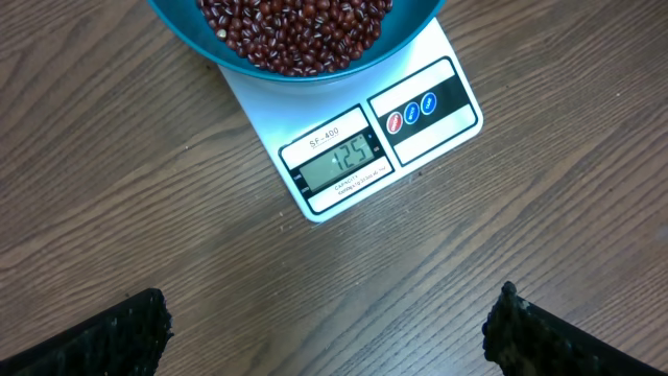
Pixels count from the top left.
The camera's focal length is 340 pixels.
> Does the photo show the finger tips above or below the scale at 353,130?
below
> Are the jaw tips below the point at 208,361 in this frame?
no
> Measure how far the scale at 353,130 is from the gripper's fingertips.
166 millimeters
